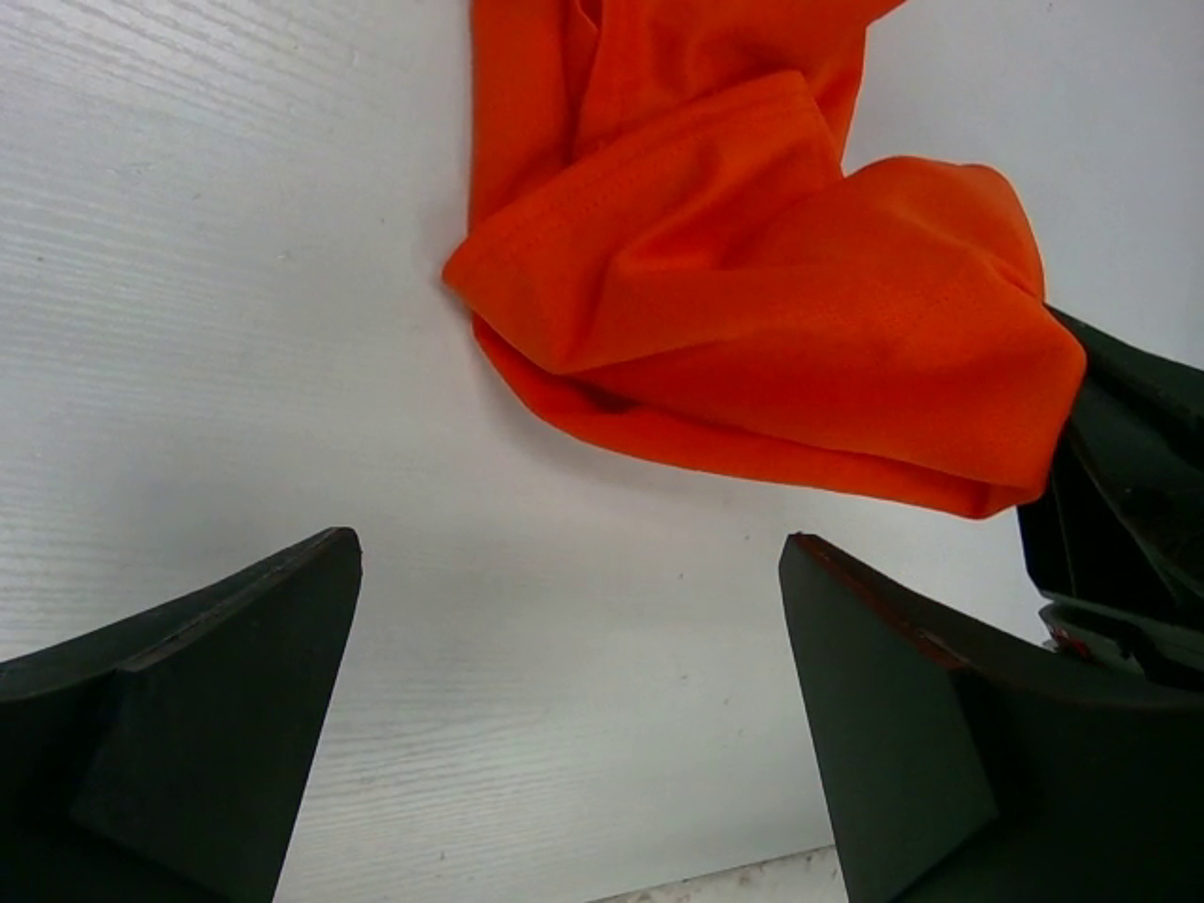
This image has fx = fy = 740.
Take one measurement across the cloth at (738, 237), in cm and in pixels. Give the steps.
Actual span ≈ 16.9 cm
Opposite edges: (470, 209), (1041, 269)
Span in the image = √((1041 - 470)² + (269 - 209)²) = 574 px
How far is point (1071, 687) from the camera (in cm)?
7.0
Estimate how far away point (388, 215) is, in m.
0.23
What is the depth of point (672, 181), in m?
0.23
